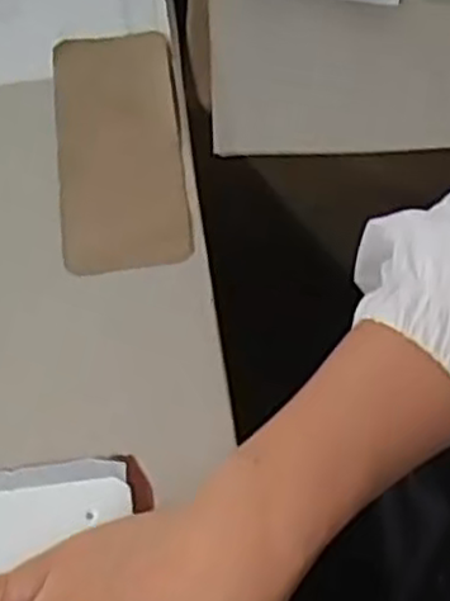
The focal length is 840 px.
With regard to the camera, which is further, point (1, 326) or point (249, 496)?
point (1, 326)

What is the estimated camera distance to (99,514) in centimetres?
39.0

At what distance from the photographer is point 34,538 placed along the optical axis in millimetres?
385

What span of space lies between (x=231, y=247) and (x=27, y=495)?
18.2 centimetres

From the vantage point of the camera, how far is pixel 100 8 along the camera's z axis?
1.731ft

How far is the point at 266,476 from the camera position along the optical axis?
0.355m

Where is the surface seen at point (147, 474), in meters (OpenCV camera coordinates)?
(-0.037, 0.082, 0.401)

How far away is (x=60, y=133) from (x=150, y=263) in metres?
0.104

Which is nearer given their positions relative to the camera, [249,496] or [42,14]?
[249,496]

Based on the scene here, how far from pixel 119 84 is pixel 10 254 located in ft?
0.399

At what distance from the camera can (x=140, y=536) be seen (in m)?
0.360

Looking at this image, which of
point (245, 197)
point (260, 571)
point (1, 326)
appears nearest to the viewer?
point (260, 571)

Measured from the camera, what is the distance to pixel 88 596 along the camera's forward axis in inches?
13.77

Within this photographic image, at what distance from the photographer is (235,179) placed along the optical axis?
50.8cm

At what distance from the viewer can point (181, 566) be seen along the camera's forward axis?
34.5cm

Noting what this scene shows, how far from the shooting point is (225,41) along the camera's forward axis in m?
0.524

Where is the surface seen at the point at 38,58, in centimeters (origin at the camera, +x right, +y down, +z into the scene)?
(-11.6, -15.1, 50.9)

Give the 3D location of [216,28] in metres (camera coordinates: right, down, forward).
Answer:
(-0.006, -0.176, 0.536)

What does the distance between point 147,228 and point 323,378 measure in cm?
13.5

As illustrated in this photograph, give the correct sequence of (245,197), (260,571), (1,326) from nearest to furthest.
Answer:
(260,571)
(1,326)
(245,197)

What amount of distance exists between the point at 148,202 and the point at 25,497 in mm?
167

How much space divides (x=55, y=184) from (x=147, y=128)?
2.46 inches
